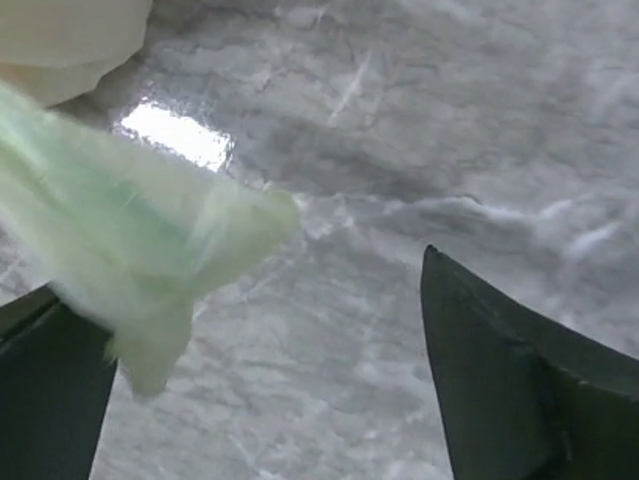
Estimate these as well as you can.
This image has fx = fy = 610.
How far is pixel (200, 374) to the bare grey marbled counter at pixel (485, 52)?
Approx. 16.8 centimetres.
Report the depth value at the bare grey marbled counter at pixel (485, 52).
Approx. 19.6 centimetres.
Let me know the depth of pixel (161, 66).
Approx. 21.7 centimetres.
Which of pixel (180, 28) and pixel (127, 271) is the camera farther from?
Pixel (180, 28).
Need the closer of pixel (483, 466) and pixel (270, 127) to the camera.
Pixel (483, 466).
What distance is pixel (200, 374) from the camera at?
Approx. 25.9 centimetres.
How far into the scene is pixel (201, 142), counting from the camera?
Approx. 22.3 centimetres.
